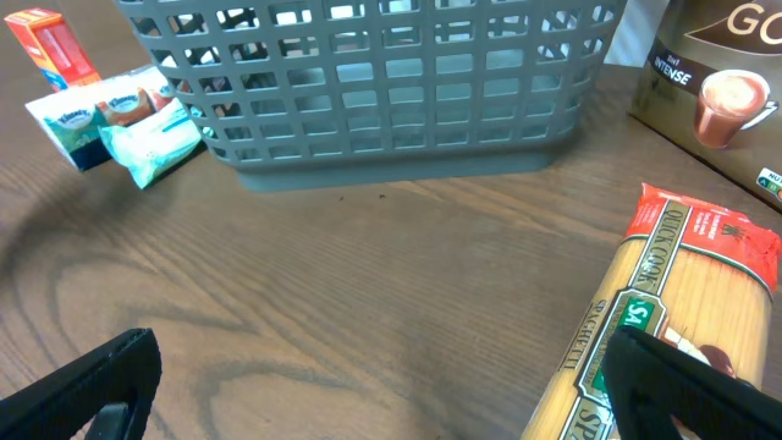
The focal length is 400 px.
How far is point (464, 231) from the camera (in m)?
0.329
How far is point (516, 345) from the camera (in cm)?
25.2
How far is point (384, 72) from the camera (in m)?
0.292
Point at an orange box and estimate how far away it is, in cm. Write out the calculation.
Location: (39, 26)
Endpoints: (34, 60), (72, 35)
Apparent size = sqrt((72 - 34)**2 + (60 - 35)**2) = 45 px
Actual size ~ 4.9 cm
Distance from the camera = focal length * actual size / apparent size = 400 * 4.9 / 45 = 43.6 cm
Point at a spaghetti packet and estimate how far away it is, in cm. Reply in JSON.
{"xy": [688, 286], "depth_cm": 23.3}
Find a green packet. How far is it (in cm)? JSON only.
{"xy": [148, 146], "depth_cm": 41.1}
